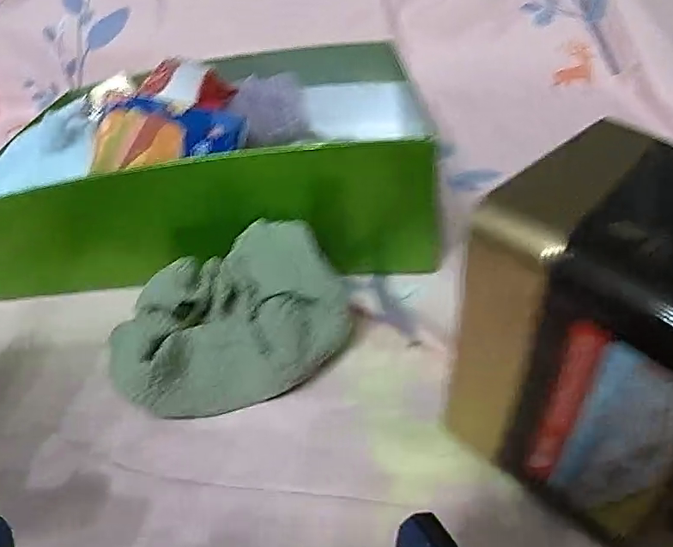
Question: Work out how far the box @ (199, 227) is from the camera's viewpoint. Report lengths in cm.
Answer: 24.6 cm

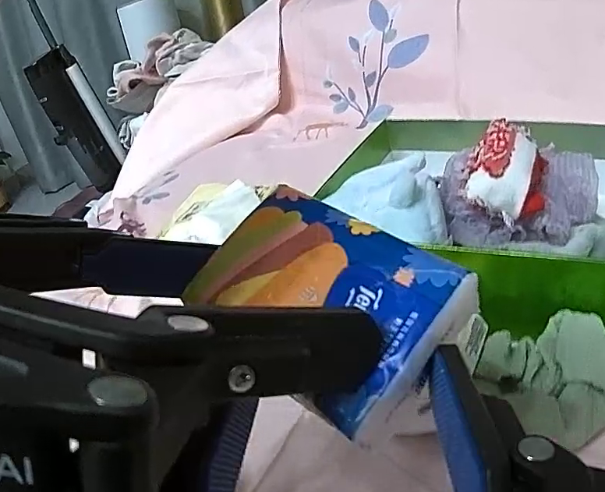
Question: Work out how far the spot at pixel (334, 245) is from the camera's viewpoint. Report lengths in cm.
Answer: 12.8 cm

